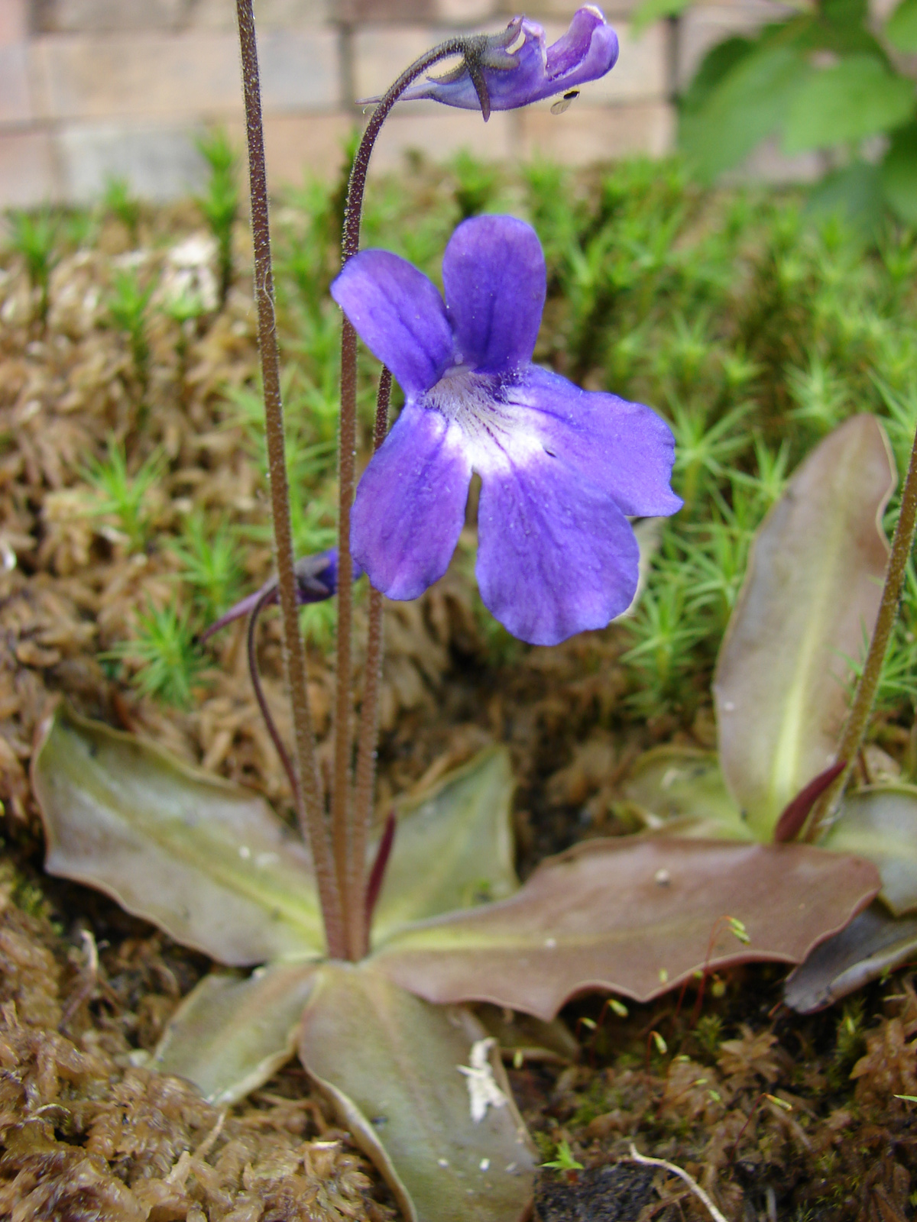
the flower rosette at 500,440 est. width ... 3 cm
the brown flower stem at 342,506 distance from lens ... 10 cm
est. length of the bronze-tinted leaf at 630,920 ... 4 cm
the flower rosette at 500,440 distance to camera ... 9 cm
